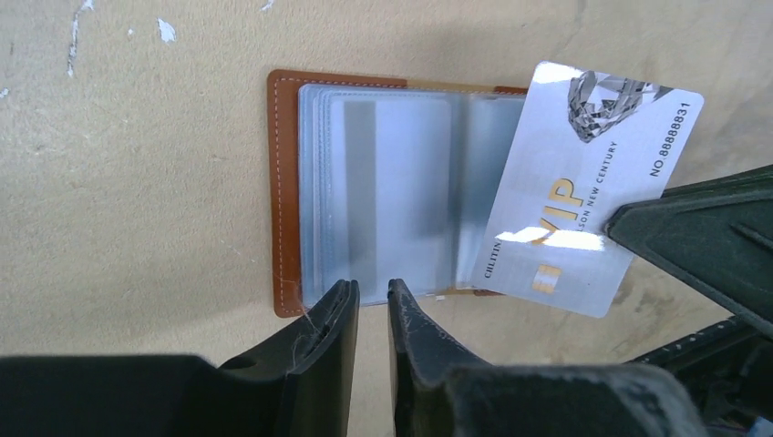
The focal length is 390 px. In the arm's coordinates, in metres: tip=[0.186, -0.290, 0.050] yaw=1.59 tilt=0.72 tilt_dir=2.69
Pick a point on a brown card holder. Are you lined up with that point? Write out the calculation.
Brown card holder: at (285, 79)
Where the gripper would land, going straight down: (352, 267)
Gap right in the image: about -0.024 m
Gap up in the image: about 0.078 m
Image right, in the arm's axes = (cos(yaw), sin(yaw)) = (cos(1.59), sin(1.59)) = (-0.019, 1.000)
Image up, in the arm's axes = (-sin(yaw), cos(yaw)) = (-1.000, -0.019)
Move = gap right * image right + gap up * image up = -0.024 * (-0.019, 1.000) + 0.078 * (-1.000, -0.019) = (-0.078, -0.025) m
Target = tip + move = (0.186, -0.290) + (-0.078, -0.025) = (0.108, -0.315) m
Distance to move = sqrt((-0.078)^2 + (-0.025)^2) = 0.082 m
Lined up (within 0.02 m)? 0.082 >= 0.02, so no
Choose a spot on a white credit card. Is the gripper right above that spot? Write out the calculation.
White credit card: at (604, 125)
Where the gripper would land, going straight down: (352, 267)
Gap right in the image: about 0.068 m
Gap up in the image: about 0.061 m
Image right, in the arm's axes = (cos(yaw), sin(yaw)) = (cos(1.59), sin(1.59)) = (-0.019, 1.000)
Image up, in the arm's axes = (-sin(yaw), cos(yaw)) = (-1.000, -0.019)
Move = gap right * image right + gap up * image up = 0.068 * (-0.019, 1.000) + 0.061 * (-1.000, -0.019) = (-0.062, 0.067) m
Target = tip + move = (0.186, -0.290) + (-0.062, 0.067) = (0.124, -0.223) m
Distance to move = sqrt((-0.062)^2 + 0.067^2) = 0.091 m
Lined up (within 0.02 m)? 0.091 >= 0.02, so no
